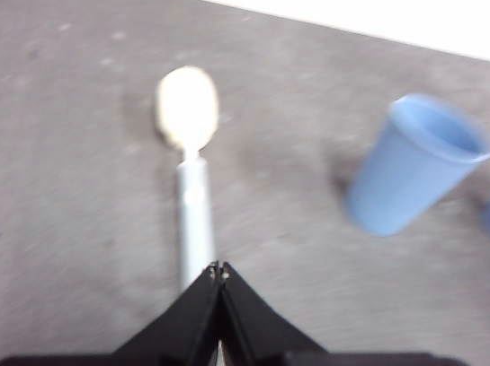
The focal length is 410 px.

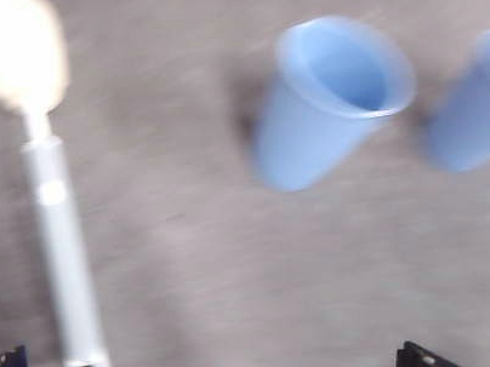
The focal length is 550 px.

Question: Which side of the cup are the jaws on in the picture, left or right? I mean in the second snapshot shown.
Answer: left

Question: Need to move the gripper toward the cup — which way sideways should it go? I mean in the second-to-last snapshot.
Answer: right

